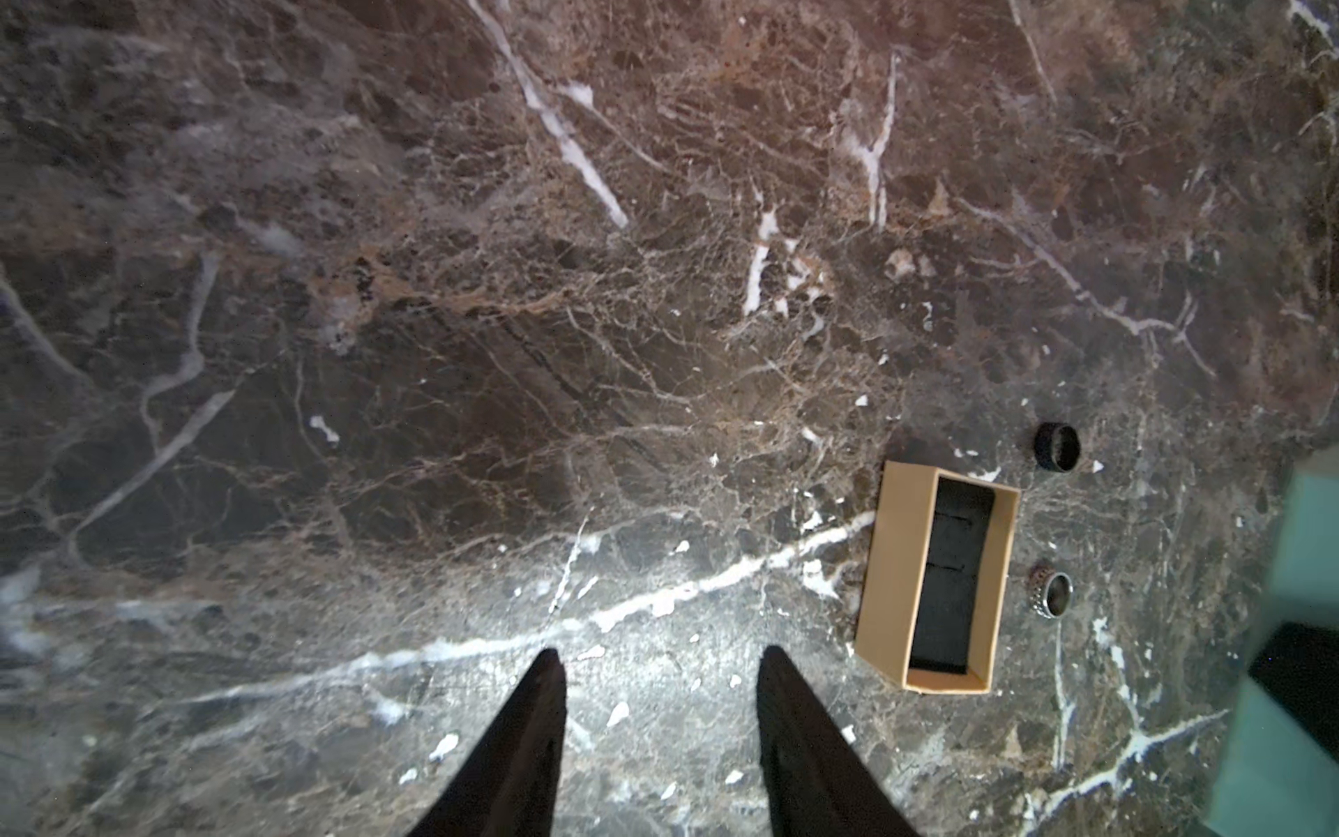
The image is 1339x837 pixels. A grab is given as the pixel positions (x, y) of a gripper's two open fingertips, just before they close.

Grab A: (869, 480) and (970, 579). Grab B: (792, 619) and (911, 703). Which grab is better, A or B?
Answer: A

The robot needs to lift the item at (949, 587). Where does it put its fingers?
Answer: [[863, 678], [921, 451]]

